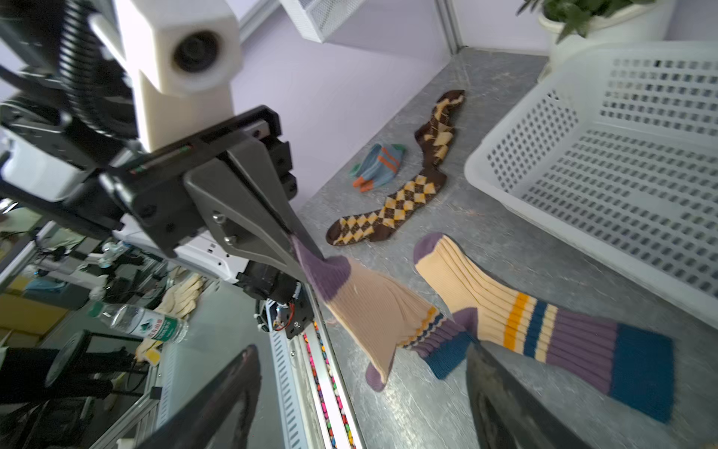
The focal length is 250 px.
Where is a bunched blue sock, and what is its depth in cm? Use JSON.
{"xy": [379, 165], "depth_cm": 57.8}
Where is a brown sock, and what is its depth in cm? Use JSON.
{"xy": [388, 213], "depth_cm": 53.8}
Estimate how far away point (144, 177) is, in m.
0.125
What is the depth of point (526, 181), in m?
0.412
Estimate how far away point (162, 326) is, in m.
0.715
